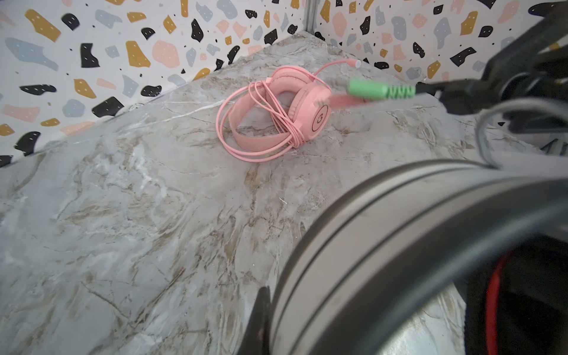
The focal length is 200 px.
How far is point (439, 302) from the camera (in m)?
0.278
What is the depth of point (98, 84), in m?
0.421
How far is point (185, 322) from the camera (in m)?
0.258
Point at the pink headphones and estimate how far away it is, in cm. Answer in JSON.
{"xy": [300, 123], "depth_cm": 35.7}
